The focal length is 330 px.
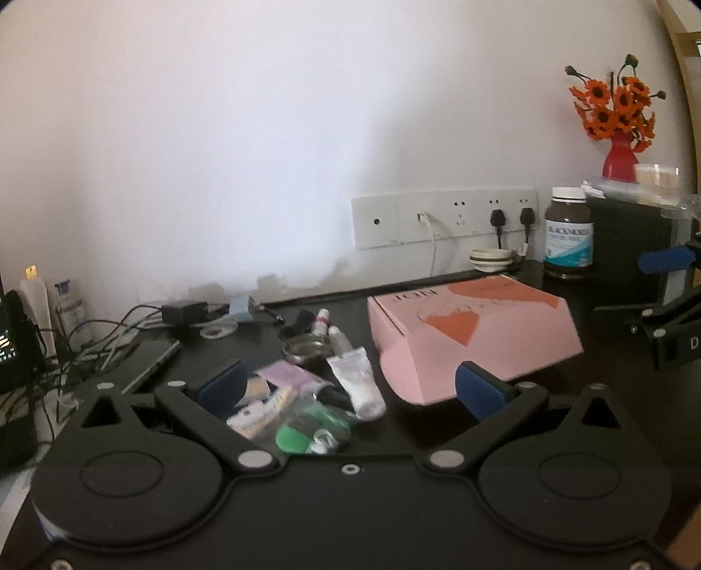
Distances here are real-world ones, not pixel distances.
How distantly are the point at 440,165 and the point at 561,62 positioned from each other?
0.506 meters

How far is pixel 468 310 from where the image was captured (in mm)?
278

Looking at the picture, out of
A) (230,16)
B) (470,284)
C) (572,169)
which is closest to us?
(470,284)

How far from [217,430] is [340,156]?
0.531 m

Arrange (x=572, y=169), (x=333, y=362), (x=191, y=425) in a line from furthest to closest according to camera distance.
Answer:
(x=572, y=169), (x=333, y=362), (x=191, y=425)

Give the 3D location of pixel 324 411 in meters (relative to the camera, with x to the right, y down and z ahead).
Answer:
(-0.020, 0.096, 0.237)

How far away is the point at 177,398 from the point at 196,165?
513 millimetres

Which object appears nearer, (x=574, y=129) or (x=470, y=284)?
(x=470, y=284)

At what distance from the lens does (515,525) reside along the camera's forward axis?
38mm

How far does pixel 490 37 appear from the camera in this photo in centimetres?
51.7

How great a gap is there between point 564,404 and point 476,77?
2.227 feet

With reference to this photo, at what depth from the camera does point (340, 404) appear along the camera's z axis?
0.814 feet

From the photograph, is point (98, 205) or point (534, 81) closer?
point (98, 205)

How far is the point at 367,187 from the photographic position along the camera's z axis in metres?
0.556

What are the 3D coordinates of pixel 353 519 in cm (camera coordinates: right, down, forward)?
(0.0, 3.9, 4.4)

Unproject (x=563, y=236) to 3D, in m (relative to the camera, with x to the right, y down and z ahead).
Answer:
(0.358, -0.083, 0.466)

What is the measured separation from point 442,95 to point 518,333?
497 millimetres

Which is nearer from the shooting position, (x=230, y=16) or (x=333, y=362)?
(x=333, y=362)

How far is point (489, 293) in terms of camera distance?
319 millimetres

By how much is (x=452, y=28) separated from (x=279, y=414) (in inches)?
28.94

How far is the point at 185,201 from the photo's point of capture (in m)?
0.496

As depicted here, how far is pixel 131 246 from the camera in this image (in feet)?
1.606

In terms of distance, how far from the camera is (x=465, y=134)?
1.861 ft
